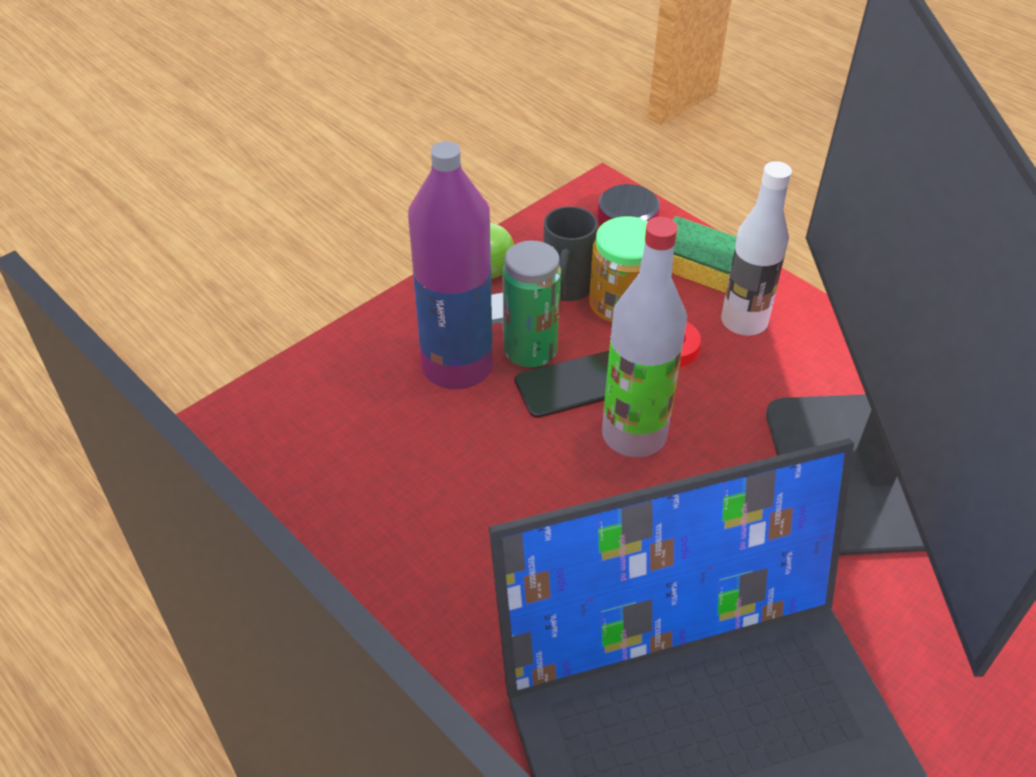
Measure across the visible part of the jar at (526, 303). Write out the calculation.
Real size ≈ 6.5 cm
Edges: (502, 303), (559, 303)
Apparent size = 559 - 502 = 57 px
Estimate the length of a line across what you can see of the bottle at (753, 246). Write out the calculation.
Real size ≈ 5.9 cm
Edges: (735, 242), (785, 254)
Apparent size = √((785 - 735)² + (254 - 242)²) = 51 px
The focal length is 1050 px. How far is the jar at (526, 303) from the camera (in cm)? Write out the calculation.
Depth = focal length × real size / apparent size = 1050 × 6.5 / 57 = 119.7 cm
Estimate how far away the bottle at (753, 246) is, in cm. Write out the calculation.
Depth = focal length × real size / apparent size = 1050 × 5.9 / 51 = 121.5 cm
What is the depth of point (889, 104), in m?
1.04
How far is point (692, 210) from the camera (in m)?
2.95
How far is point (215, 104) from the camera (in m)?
3.30
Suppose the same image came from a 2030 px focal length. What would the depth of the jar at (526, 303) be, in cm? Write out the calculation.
Depth = focal length × real size / apparent size = 2030 × 6.5 / 57 = 231.5 cm
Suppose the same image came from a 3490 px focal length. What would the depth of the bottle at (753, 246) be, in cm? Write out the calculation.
Depth = focal length × real size / apparent size = 3490 × 5.9 / 51 = 403.7 cm
